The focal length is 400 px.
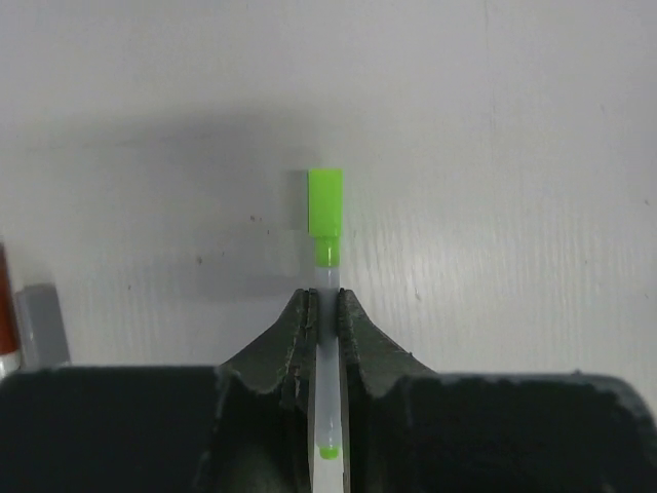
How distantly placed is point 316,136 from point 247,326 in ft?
0.27

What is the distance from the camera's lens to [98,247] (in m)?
0.16

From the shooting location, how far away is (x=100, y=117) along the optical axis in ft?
0.51

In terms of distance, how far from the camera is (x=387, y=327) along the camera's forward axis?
0.551 ft

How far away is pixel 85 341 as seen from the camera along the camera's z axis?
15.9 cm

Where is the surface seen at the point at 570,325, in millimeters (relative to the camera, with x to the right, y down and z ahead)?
(105, 33, 174)

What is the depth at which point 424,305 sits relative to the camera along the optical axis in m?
0.17

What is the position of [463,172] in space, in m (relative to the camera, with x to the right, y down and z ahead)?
(0.056, -0.033, 0.168)

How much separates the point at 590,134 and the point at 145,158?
186 mm

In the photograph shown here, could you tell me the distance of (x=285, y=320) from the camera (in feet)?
0.36

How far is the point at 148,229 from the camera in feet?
0.52

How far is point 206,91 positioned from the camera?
0.519 ft

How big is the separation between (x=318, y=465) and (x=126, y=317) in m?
0.10

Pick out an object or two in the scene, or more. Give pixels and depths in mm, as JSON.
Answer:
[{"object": "white pen barrel", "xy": [326, 385], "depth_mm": 146}, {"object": "bare table", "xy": [513, 154], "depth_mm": 169}, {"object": "bright green cap", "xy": [325, 200], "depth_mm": 143}]

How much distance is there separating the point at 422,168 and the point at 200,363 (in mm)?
120
